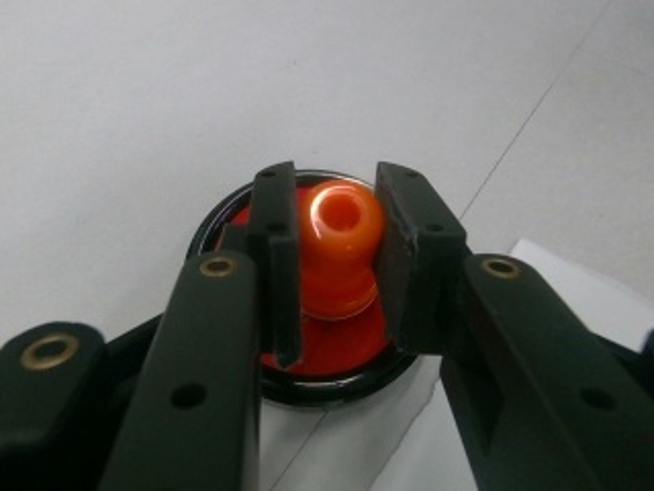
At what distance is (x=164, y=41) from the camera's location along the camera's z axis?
17.7 centimetres

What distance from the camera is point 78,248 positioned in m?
0.13

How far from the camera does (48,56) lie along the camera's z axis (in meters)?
0.17

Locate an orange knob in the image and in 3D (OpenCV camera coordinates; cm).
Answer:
[342,240], at (0.3, -0.1, 9.4)

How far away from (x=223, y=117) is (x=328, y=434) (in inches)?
4.42

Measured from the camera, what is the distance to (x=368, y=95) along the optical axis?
0.17 metres

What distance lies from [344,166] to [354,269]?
0.207 ft

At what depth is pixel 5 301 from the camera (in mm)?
121

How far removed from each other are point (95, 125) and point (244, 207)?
2.86 inches

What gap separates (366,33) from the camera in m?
0.19

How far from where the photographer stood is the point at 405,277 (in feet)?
0.27

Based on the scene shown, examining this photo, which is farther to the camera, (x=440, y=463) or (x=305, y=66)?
(x=305, y=66)

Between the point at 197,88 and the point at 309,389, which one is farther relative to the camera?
the point at 197,88

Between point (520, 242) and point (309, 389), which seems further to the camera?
point (520, 242)

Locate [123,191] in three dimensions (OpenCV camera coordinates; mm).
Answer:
(-67, -18, 142)

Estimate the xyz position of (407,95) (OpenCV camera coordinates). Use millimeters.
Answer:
(30, -57, 170)

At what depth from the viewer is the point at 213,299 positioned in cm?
6.3
